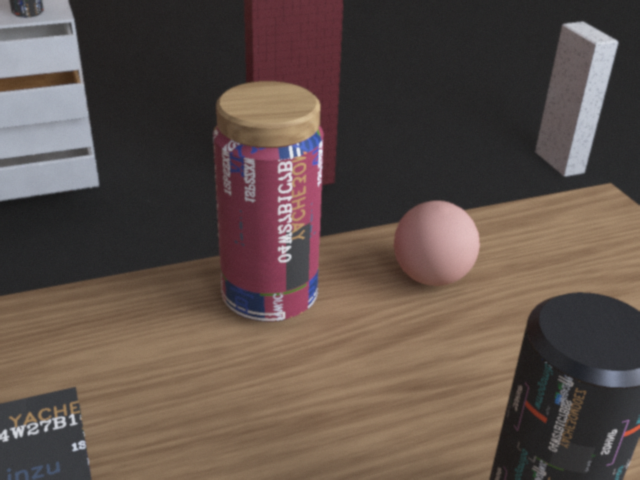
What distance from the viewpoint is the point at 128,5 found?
3581 mm

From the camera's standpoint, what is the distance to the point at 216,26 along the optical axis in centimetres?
339.7

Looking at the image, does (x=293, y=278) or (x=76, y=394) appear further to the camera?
(x=293, y=278)

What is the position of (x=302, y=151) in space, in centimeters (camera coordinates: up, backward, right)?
(4.9, -43.2, -1.0)

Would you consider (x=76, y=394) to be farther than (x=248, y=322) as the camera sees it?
No

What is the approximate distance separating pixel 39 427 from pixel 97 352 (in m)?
0.074

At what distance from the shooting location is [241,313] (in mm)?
494

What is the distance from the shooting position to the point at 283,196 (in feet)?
1.446

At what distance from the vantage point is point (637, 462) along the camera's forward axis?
0.417 m

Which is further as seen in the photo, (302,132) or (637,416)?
(302,132)

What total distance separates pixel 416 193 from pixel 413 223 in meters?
1.830

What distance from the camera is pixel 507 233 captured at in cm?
59.0

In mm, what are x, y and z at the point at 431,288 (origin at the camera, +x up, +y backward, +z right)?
(-33, -533, 76)

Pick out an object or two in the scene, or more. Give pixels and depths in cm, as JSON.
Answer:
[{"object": "ball", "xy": [436, 243], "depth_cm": 49.9}]

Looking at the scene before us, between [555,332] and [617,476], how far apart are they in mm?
70

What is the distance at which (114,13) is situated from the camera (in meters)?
3.490

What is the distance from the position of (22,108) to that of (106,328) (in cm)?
159.6

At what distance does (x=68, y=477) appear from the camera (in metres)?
0.381
